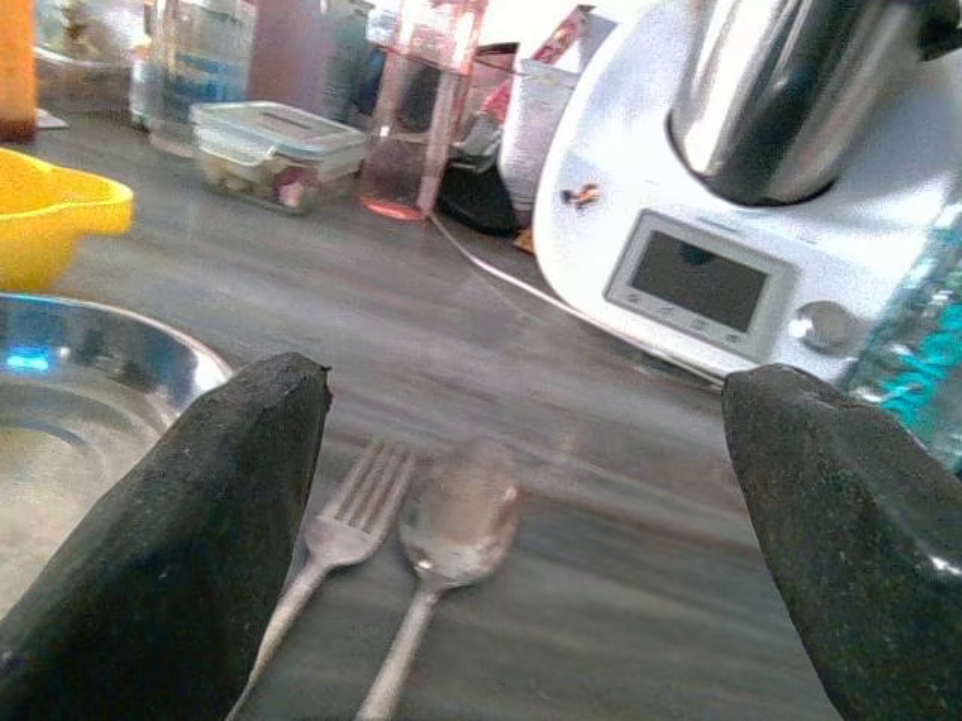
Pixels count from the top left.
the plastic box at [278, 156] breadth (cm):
13.0
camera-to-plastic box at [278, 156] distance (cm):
45.5
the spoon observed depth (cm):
23.7
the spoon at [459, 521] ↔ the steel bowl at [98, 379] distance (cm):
14.7
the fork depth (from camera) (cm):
21.1
